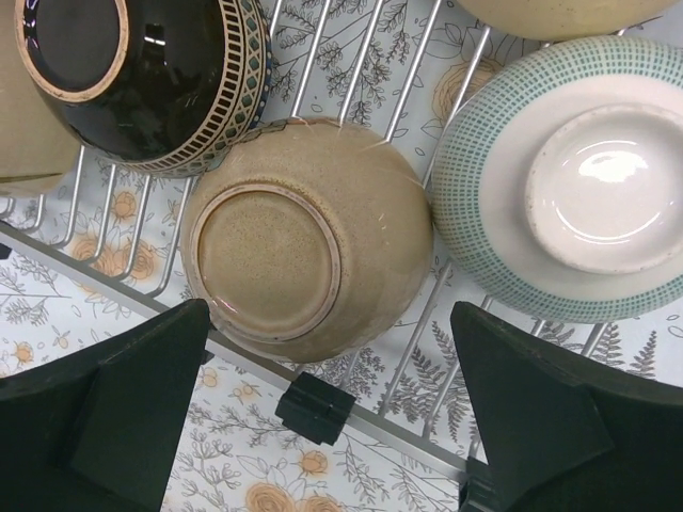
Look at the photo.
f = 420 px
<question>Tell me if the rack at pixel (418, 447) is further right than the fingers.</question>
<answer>Yes</answer>
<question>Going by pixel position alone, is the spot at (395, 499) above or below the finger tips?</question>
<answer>Below</answer>
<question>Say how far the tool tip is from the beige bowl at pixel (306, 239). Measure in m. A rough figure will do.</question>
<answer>0.03</answer>
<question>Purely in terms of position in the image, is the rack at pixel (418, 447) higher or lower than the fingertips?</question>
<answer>Lower</answer>
